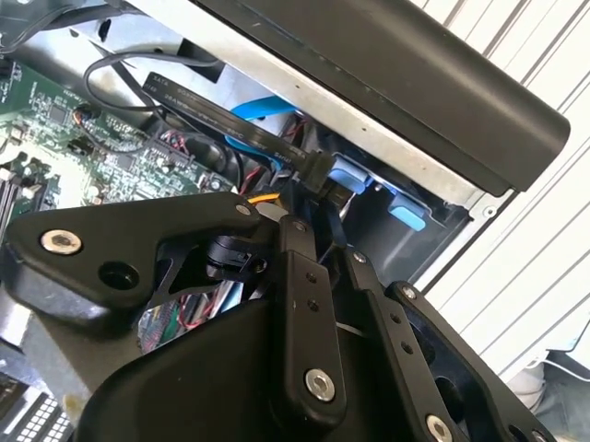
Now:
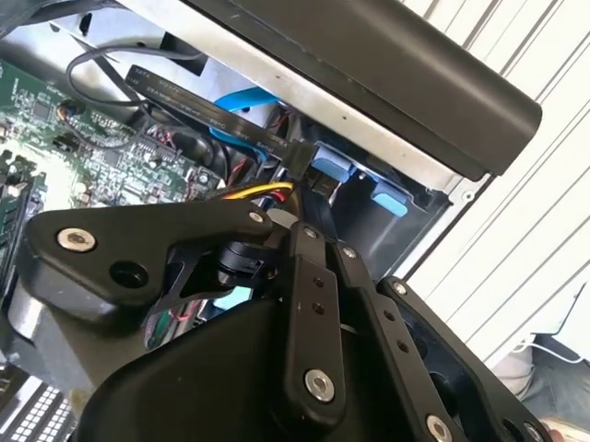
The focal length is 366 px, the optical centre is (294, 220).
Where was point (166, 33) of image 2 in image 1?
[184, 40]
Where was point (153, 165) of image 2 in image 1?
[166, 170]
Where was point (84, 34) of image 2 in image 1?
[102, 40]
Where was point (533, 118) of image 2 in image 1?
[561, 133]
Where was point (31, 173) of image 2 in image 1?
[45, 175]
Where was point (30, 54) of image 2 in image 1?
[49, 59]
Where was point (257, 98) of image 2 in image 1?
[274, 107]
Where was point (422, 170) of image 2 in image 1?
[443, 184]
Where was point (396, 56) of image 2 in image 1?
[420, 67]
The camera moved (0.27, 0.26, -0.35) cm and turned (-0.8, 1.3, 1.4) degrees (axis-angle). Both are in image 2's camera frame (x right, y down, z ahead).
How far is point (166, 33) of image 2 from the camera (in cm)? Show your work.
Same point in image 1: (184, 40)
Lens distortion: small
With the camera's turn undone = (184, 40) rotated by (0.8, -1.3, -1.4) degrees = (170, 35)
Parallax in x = 170 - 166 = 4 px, too small to triangulate
Estimated depth ~ 18.5 cm
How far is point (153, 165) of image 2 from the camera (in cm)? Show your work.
Same point in image 1: (166, 170)
Lens distortion: small
With the camera's turn undone = (166, 170) rotated by (0.8, -1.3, -1.4) degrees = (155, 168)
Parallax in y = 168 - 165 = 3 px, too small to triangulate
Estimated depth ~ 29.9 cm
